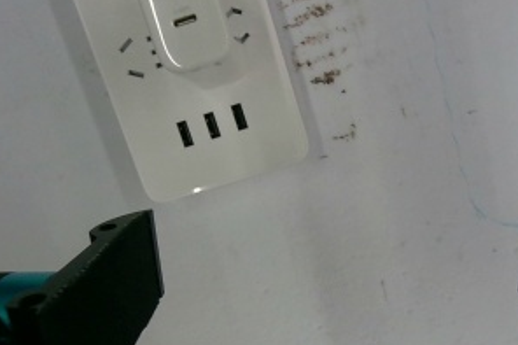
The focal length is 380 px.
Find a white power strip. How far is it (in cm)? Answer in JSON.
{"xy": [184, 42], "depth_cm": 17.9}
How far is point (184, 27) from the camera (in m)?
0.178
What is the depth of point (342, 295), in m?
0.231
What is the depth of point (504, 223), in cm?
22.6
